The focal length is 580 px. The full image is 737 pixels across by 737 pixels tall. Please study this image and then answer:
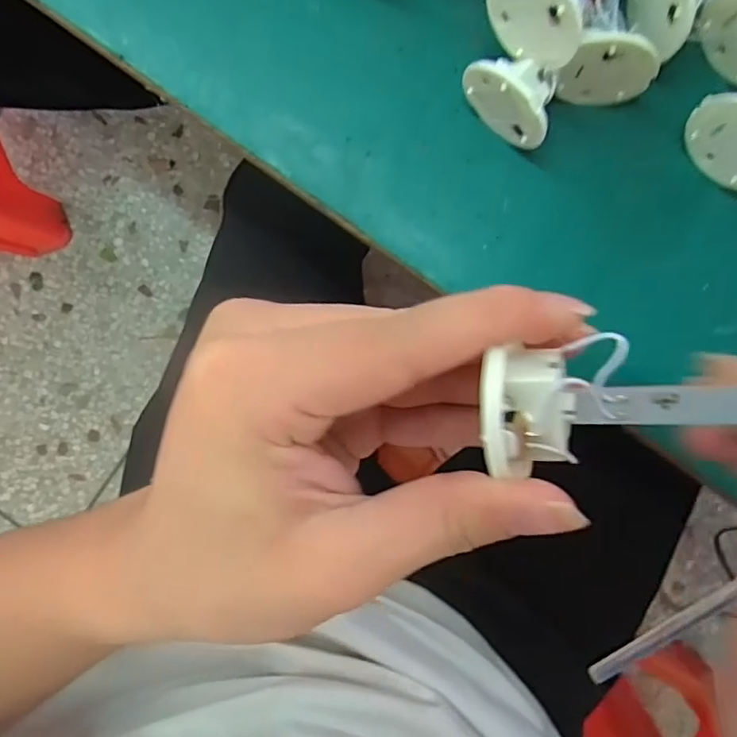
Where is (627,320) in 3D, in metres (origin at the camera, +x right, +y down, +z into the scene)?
(0.109, -0.020, 0.242)

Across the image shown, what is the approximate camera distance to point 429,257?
9.62 inches

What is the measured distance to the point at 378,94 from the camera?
0.24m

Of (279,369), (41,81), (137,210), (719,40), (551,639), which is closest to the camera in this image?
(279,369)

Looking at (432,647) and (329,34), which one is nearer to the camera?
(329,34)

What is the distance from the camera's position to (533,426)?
13.1 centimetres

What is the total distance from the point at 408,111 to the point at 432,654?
0.29 metres

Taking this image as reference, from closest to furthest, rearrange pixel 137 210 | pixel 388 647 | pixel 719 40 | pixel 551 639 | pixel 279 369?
pixel 279 369, pixel 719 40, pixel 388 647, pixel 551 639, pixel 137 210

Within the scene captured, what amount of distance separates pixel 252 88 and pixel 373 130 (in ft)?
0.18

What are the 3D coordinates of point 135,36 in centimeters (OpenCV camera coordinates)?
(-10.0, -14.3, 24.8)

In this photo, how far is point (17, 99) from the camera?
66.1 centimetres

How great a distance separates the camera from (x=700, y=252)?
0.24 m

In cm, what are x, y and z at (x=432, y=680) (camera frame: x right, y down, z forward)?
(3.5, 17.2, 31.9)

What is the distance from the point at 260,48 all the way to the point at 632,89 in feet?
0.50

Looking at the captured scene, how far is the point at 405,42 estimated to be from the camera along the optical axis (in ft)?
0.79

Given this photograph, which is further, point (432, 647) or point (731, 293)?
point (432, 647)

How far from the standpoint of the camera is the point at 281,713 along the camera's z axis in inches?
10.69

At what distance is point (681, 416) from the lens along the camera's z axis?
12.7 cm

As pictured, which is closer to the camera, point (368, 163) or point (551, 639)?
point (368, 163)

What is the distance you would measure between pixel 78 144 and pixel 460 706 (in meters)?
1.06

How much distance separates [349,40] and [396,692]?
310mm

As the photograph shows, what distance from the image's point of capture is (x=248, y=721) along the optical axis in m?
0.26

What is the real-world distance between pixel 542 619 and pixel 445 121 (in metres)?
0.29
